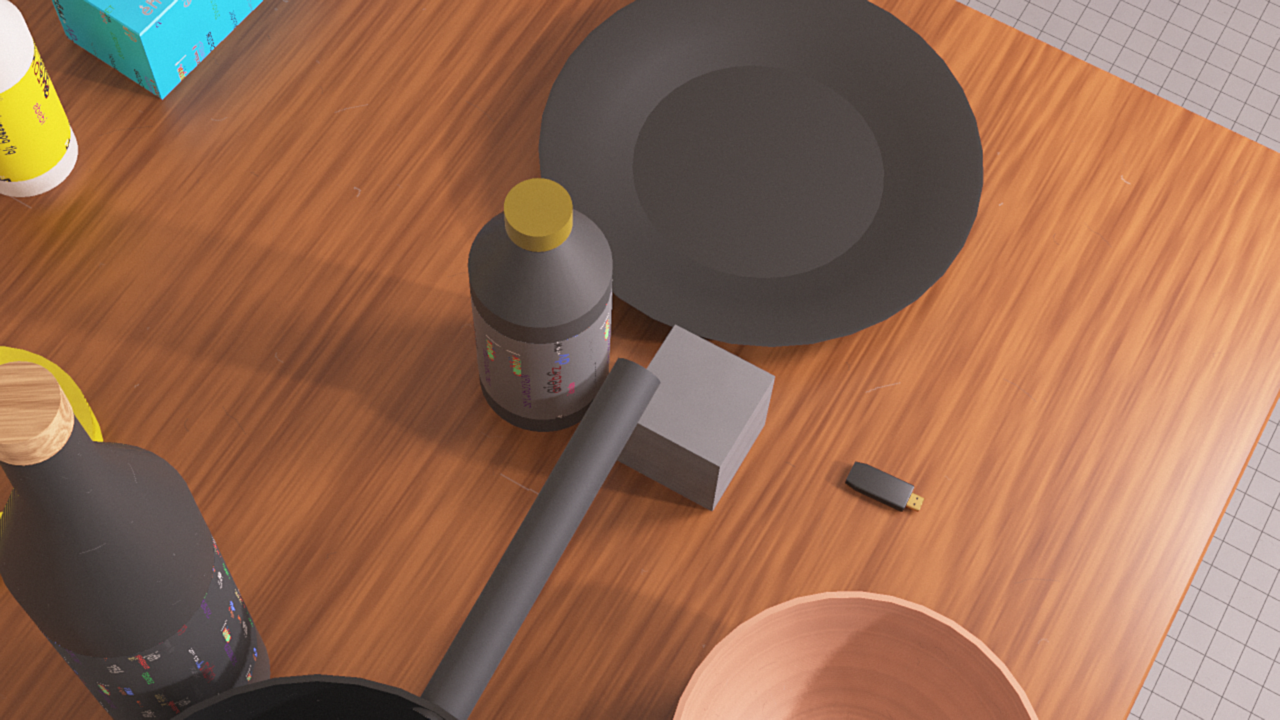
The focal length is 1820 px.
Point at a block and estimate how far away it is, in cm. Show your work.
Location: (698, 418)
Edges: (659, 482), (728, 353)
Size in pixels = sqrt((728 - 659)^2 + (482 - 353)^2) = 146 px
Real size: about 7.4 cm
Depth = focal length * real size / size in pixels = 1820 * 7.4 / 146 = 92.2 cm
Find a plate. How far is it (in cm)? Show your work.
Location: (766, 163)
Edges: (541, 173), (982, 173)
Size in pixels = 982 - 541 = 441 px
Real size: about 23.7 cm
Depth = focal length * real size / size in pixels = 1820 * 23.7 / 441 = 97.8 cm
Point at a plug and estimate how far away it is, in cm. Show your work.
Location: (883, 487)
Edges: (850, 472), (920, 504)
Size in pixels = sqrt((920 - 850)^2 + (504 - 472)^2) = 77 px
Real size: about 3.8 cm
Depth = focal length * real size / size in pixels = 1820 * 3.8 / 77 = 89.8 cm
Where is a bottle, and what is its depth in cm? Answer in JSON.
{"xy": [116, 561], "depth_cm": 66.2}
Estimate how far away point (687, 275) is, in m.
0.959
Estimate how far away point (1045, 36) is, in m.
2.224
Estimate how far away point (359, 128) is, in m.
1.005
